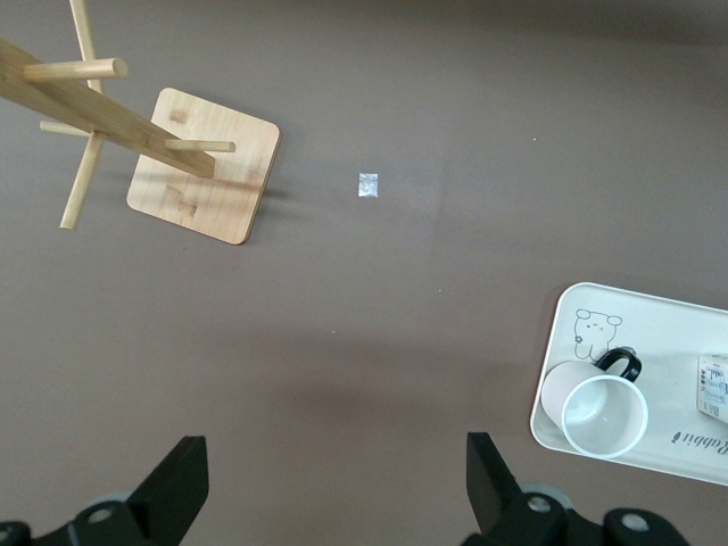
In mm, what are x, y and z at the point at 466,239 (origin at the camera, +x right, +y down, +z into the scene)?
(126, -49, 558)

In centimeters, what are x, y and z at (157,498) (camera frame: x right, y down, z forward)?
(-5.5, 5.8, 11.5)

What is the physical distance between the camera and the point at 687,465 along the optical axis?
568 mm

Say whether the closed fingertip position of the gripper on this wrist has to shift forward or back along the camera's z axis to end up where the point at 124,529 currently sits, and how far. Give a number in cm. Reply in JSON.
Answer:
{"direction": "back", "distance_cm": 6.7}

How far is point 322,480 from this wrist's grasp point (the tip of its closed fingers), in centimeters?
47.1

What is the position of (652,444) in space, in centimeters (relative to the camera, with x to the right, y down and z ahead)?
(37.1, 21.6, 56.9)

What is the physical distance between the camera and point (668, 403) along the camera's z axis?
56.4 cm

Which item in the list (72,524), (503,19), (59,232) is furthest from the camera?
(59,232)

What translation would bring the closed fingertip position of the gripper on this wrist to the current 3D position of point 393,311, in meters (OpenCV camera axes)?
(0.043, -0.020, 0.402)

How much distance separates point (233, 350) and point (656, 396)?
552 millimetres

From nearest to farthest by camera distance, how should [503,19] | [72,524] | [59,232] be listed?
[72,524], [503,19], [59,232]

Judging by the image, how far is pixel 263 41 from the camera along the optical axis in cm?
55.0

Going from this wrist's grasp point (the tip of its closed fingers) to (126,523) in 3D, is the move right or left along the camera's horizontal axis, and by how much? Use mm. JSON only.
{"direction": "left", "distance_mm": 45}

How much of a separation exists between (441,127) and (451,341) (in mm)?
271

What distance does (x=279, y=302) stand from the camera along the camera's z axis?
57.0cm

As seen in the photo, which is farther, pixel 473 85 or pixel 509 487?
pixel 473 85

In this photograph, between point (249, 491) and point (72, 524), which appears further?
point (249, 491)

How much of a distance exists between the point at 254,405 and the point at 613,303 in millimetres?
482

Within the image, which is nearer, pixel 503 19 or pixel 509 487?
pixel 509 487

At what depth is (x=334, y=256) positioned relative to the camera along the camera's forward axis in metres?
0.565

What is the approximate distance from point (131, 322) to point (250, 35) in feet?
1.312

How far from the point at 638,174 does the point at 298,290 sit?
0.452 meters

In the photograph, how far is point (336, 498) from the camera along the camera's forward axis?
585 mm

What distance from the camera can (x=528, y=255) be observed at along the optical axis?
55.7 centimetres

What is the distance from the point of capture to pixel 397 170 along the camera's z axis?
0.555 metres

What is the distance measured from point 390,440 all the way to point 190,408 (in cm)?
26.9

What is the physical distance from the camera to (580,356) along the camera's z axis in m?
0.563
